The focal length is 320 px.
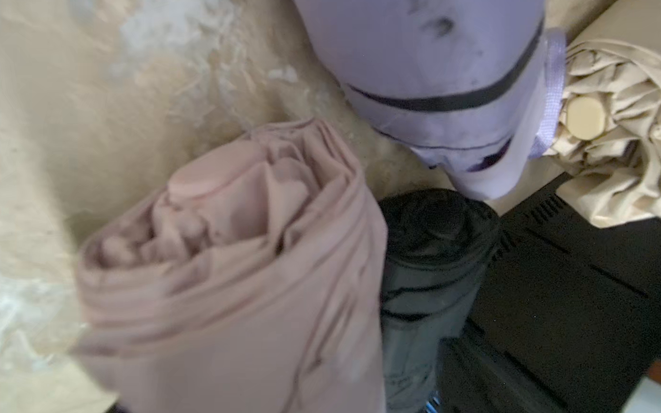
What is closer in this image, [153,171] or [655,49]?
[153,171]

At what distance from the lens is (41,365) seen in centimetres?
8.4

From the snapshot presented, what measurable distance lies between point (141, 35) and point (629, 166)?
0.194 metres

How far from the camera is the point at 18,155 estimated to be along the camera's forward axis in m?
0.061

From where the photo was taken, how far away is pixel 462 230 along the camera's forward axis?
0.374ft

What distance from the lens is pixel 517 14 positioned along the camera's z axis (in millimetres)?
63

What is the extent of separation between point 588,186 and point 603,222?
18 mm

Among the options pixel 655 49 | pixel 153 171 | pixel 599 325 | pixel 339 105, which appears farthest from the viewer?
pixel 599 325

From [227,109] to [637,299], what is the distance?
21.1 cm

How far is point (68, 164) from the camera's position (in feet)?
0.218

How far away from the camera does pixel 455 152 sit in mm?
92

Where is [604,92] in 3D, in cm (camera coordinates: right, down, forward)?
(12.1, -4.8, 14.0)

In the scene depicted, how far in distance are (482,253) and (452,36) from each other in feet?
0.263

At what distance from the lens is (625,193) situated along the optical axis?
142 mm

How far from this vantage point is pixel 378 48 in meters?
0.058

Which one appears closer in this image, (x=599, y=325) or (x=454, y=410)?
(x=454, y=410)

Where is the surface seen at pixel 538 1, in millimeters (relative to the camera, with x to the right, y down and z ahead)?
(46, -42, 68)

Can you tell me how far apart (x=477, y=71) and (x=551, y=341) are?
141mm

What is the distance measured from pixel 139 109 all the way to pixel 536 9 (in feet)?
0.298

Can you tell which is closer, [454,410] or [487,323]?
[454,410]

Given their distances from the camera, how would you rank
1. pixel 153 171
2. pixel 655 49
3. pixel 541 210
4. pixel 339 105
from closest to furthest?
1. pixel 153 171
2. pixel 339 105
3. pixel 655 49
4. pixel 541 210

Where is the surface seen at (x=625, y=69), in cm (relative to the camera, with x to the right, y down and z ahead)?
(12.3, -5.4, 13.2)

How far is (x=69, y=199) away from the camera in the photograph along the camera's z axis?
0.070 meters
